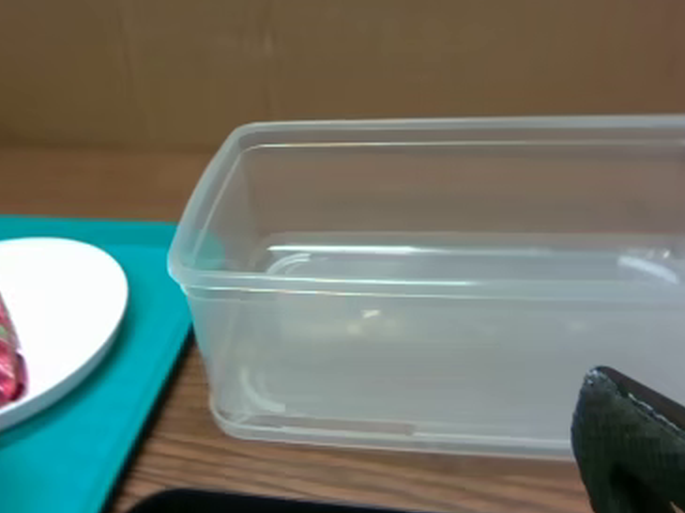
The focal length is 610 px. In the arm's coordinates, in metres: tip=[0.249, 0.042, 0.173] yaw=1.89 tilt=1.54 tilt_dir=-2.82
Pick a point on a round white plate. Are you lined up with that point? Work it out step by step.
Round white plate: pixel (62, 280)
Going straight down, the gripper lands: below the image
Gap right in the image ≈ -0.172 m
Gap up in the image ≈ 0.286 m
Image right, in the arm's axes = (cos(yaw), sin(yaw)) = (cos(1.89), sin(1.89)) = (-0.314, 0.949)
Image up, in the arm's axes = (-sin(yaw), cos(yaw)) = (-0.949, -0.314)
Move = gap right × image right + gap up × image up = -0.172 × (-0.314, 0.949) + 0.286 × (-0.949, -0.314) = (-0.217, -0.253) m
Target = tip + move = (0.249, 0.042) + (-0.217, -0.253) = (0.032, -0.211) m
Length of the move = √((-0.217)² + (-0.253)²) = 0.333 m
Lined up (within 0.02 m)? 0.333 ≥ 0.02, so no
